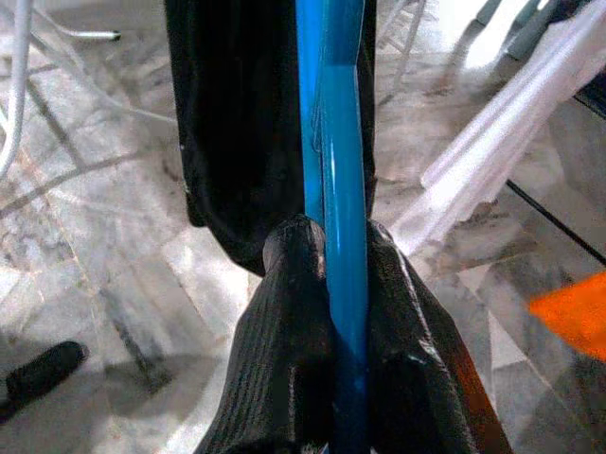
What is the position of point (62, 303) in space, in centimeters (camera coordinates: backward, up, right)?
(-76.0, -16.2, -49.6)

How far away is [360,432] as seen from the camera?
2.37 inches

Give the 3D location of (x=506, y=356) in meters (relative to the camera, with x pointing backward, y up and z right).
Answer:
(-0.843, -0.297, 0.445)

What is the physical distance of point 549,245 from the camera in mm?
993

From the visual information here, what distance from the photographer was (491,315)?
0.882 metres

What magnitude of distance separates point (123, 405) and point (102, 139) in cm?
64.7

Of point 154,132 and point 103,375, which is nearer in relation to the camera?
point 103,375

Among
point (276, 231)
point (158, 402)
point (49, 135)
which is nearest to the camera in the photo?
point (276, 231)

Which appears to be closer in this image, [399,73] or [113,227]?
[113,227]

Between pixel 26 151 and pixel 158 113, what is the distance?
329 millimetres

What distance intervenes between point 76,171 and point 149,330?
44.5cm

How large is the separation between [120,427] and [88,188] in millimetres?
538

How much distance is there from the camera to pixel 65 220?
850mm

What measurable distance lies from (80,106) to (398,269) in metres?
1.167

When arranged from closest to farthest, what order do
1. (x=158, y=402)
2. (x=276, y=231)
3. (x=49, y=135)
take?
(x=276, y=231) < (x=158, y=402) < (x=49, y=135)

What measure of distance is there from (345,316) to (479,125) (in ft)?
2.065

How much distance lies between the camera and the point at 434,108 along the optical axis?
118.9 cm

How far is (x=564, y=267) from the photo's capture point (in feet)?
3.163

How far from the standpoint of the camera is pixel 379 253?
0.073 metres

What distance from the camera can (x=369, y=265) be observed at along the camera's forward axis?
70 millimetres

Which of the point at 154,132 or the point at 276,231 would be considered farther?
the point at 154,132

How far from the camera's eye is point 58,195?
2.865 ft

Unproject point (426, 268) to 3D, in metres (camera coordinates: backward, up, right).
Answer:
(-0.920, -0.109, 0.291)
